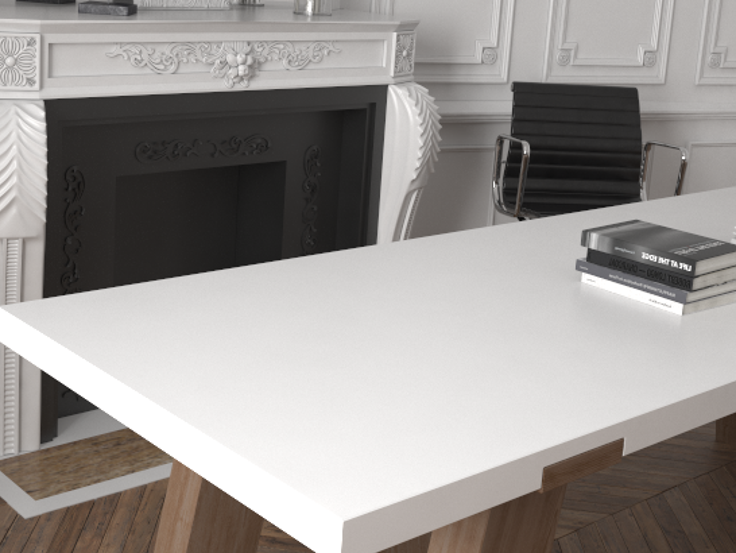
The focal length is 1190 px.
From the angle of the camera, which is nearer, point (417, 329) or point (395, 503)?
point (395, 503)

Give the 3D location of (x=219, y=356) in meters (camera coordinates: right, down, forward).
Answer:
(-0.23, 0.12, 1.86)

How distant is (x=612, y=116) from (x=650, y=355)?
2418 millimetres

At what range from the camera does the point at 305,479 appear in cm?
147

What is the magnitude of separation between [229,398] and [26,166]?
1.42 m

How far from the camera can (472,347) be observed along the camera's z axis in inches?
78.0

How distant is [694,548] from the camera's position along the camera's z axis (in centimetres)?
296

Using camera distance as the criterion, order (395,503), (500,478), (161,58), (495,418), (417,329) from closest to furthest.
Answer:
(395,503), (500,478), (495,418), (417,329), (161,58)

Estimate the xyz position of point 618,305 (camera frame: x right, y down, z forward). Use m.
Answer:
(0.47, 0.05, 2.26)

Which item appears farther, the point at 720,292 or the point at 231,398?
the point at 720,292

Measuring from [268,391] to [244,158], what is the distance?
1967mm

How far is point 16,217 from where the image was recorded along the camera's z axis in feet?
9.61

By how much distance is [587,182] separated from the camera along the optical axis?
170 inches

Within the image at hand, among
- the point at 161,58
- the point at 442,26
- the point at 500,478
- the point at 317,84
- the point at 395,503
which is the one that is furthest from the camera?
the point at 442,26

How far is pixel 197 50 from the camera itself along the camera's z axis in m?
3.27

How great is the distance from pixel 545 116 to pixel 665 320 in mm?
2142

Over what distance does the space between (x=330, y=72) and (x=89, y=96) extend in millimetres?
825

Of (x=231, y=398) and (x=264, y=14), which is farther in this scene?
(x=264, y=14)

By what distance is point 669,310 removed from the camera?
2.25 meters

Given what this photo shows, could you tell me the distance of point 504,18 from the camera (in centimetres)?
440

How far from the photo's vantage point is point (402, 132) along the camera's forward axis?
12.4 ft

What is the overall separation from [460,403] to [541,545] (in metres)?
0.26

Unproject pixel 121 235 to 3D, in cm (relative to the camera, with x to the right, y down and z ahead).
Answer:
(-76, -13, 369)
